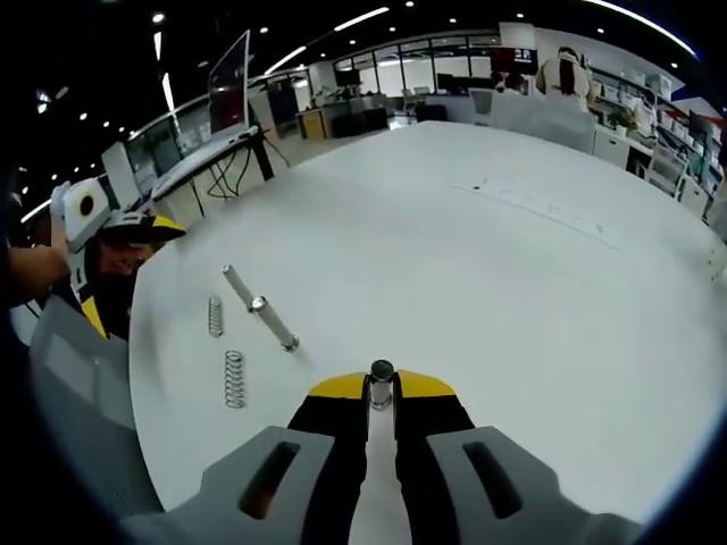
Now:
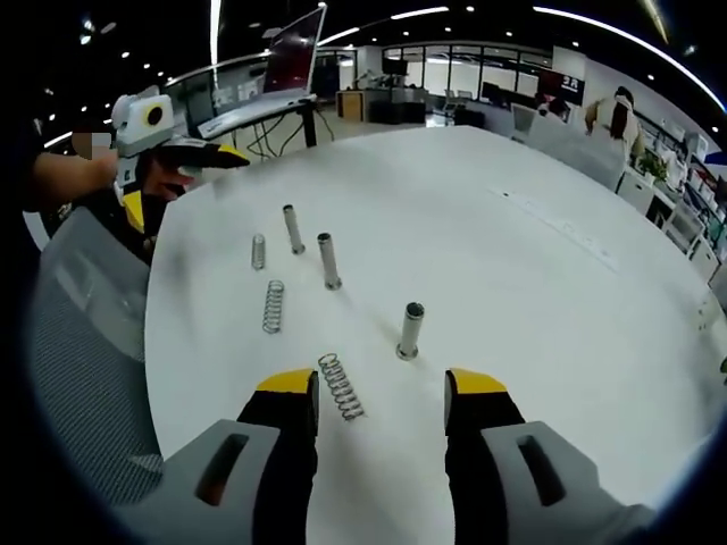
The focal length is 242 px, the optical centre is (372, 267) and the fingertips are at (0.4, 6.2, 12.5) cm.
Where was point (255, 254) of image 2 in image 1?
[211, 320]
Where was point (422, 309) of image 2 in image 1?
[387, 370]
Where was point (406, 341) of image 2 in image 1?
[376, 397]
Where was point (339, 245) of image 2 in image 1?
[295, 294]
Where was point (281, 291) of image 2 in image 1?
[239, 360]
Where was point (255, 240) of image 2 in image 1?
[210, 302]
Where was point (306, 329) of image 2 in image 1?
[269, 399]
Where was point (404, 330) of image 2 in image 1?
[373, 390]
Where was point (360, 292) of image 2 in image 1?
[321, 348]
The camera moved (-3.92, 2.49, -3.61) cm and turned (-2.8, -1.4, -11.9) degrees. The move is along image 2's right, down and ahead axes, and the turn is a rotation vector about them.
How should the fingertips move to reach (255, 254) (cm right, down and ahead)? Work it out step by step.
Same point in image 1: (211, 320)
Lens distortion: too large to triangulate
Depth: about 25.9 cm
Right of the camera: about -13.8 cm
Down from the camera: about -1.4 cm
From the fingertips = (right, down, depth) - fingertips = (-13.8, -1.4, 25.9) - (0.4, 6.2, 12.5) = (-14.2, -7.6, 13.4) cm
Is that point where the fingertips would close? no
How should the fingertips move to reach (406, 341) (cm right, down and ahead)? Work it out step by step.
Same point in image 1: (376, 397)
Lens distortion: too large to triangulate
Depth: about 16.2 cm
Right of the camera: about 2.3 cm
Down from the camera: about 5.2 cm
From the fingertips = (right, down, depth) - fingertips = (2.3, 5.2, 16.2) - (0.4, 6.2, 12.5) = (1.9, -1.0, 3.7) cm
Is that point where the fingertips would close? no
